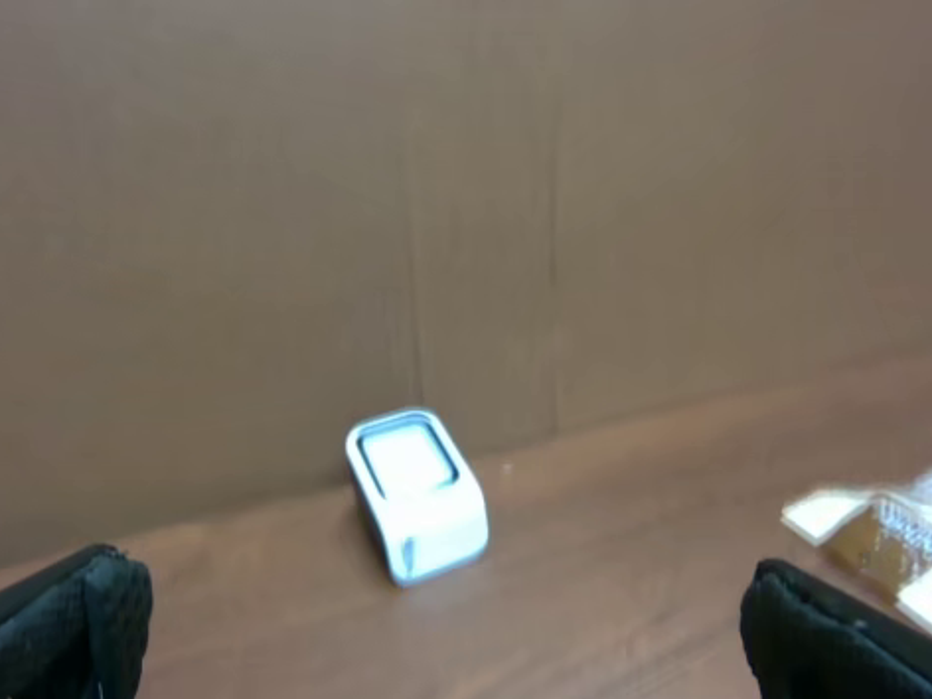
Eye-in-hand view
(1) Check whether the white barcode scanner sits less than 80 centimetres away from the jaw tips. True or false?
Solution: true
